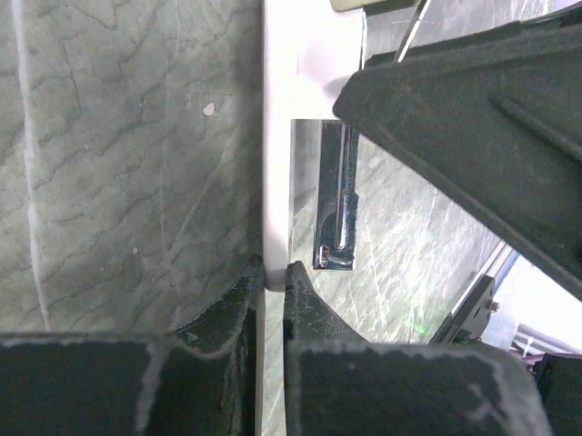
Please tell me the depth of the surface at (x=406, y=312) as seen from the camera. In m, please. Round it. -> Approximately 0.28 m.
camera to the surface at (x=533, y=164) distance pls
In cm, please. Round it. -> Around 9 cm.
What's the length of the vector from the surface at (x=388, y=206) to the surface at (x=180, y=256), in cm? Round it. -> 13 cm
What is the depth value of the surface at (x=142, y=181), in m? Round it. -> Its depth is about 0.11 m.
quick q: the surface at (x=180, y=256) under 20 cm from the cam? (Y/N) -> Y.
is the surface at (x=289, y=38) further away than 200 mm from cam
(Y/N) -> N.
